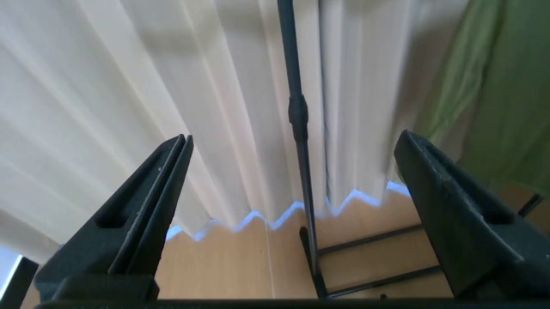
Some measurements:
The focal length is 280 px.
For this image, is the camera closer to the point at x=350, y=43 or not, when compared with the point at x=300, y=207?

Yes.

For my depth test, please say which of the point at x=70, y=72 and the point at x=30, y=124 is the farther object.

The point at x=30, y=124.

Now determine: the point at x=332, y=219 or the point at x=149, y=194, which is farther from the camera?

The point at x=332, y=219.

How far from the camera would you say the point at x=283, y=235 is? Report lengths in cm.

120.7cm.

